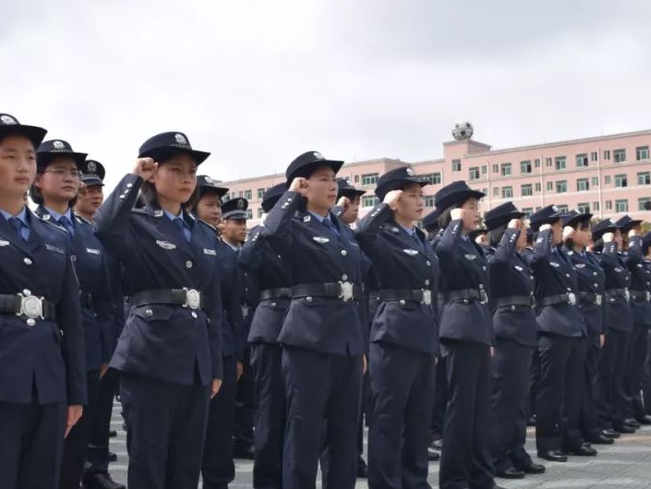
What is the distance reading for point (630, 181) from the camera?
75498 mm

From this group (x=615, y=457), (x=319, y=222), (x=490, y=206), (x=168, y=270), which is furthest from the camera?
(x=490, y=206)

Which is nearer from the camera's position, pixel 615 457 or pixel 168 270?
pixel 168 270

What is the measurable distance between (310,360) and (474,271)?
2177 millimetres

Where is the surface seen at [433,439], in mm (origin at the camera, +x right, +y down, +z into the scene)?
(1120, 2022, 9169)

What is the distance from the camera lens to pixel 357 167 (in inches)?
3072

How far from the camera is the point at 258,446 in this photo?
659 centimetres

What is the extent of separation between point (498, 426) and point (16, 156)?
4.79m

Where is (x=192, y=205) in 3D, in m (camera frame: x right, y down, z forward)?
(-0.76, -0.22, 5.01)

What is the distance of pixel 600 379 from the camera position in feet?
30.7

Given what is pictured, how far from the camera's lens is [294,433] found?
5144mm

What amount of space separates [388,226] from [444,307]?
1.16 m

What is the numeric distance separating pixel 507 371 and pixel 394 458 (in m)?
1.99

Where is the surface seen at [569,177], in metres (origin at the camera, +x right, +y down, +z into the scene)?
(21.21, -5.85, 78.00)

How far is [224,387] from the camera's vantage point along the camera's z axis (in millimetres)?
6456

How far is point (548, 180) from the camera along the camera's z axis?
78.9 meters

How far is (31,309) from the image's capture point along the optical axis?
3.67 m

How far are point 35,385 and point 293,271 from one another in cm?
225

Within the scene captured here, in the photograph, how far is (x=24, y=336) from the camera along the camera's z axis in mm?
3604

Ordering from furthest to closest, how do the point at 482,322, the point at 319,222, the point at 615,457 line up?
the point at 615,457, the point at 482,322, the point at 319,222

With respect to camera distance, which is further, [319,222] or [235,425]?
[235,425]

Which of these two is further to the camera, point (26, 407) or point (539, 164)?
point (539, 164)

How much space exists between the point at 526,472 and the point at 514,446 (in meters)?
0.27
